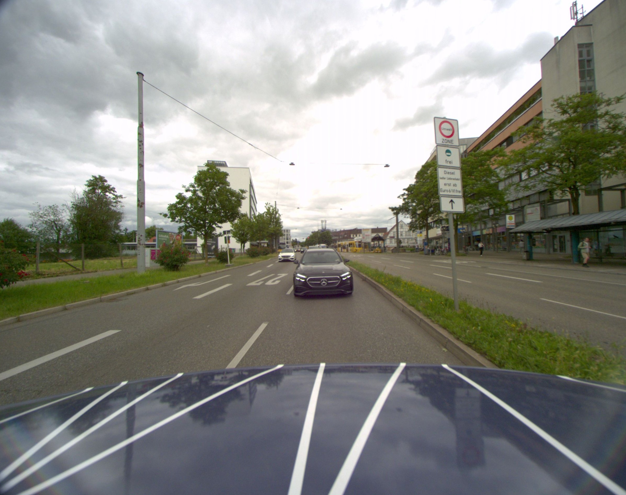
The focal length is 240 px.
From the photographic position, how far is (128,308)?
756 centimetres

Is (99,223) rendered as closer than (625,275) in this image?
No

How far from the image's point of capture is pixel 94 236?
39252 millimetres

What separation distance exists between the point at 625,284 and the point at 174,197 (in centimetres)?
2553

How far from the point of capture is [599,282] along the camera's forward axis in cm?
1072

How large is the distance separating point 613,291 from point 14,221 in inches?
2199

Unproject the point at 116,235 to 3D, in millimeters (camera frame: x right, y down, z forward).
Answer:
(-36316, -2173, 45912)

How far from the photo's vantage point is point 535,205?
2525 cm

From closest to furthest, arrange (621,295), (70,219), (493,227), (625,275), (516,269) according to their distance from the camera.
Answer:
(621,295), (625,275), (516,269), (493,227), (70,219)

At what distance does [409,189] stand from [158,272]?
3164 centimetres

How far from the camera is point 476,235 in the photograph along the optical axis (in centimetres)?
3952

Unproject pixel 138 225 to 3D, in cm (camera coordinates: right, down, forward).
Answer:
(-936, -120, 1326)

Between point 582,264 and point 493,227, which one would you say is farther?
point 493,227

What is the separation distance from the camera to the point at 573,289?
29.6 feet

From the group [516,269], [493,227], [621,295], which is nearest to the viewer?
[621,295]

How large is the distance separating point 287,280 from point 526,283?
11.3 meters

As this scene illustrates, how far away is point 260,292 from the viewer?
9502mm

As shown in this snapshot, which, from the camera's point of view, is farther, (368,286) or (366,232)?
(366,232)

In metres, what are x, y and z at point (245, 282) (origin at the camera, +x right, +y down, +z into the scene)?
(-3.28, 1.75, 11.97)

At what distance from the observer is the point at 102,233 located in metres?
40.0

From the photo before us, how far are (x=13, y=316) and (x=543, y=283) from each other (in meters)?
18.6

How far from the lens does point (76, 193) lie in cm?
3946

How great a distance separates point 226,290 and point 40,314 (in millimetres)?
5027
